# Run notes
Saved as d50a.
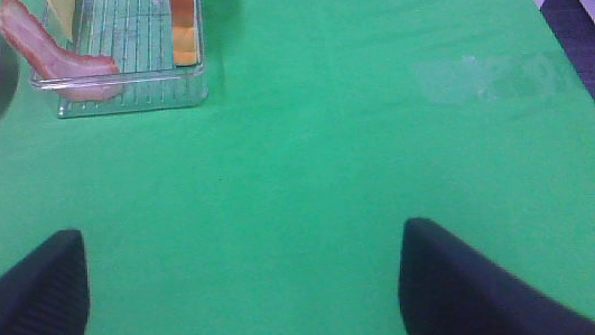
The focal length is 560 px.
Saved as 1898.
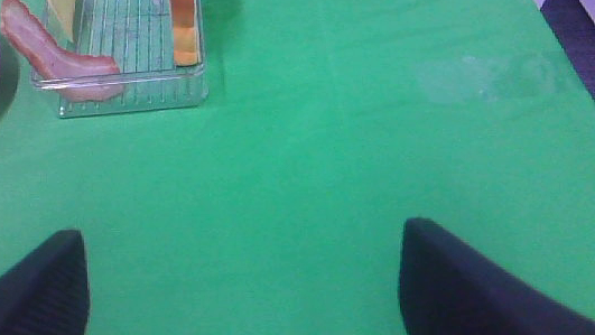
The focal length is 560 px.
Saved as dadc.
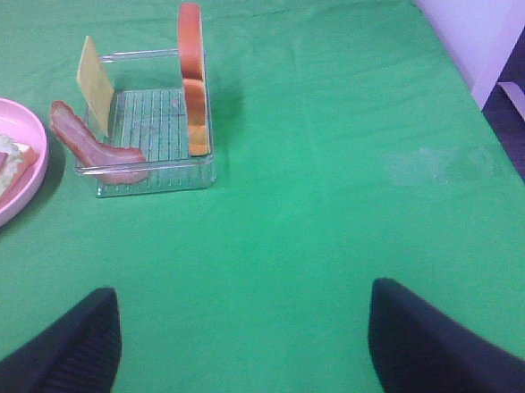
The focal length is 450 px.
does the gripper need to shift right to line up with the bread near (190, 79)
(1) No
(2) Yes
1
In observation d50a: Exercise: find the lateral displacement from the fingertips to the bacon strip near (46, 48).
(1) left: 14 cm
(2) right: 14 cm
1
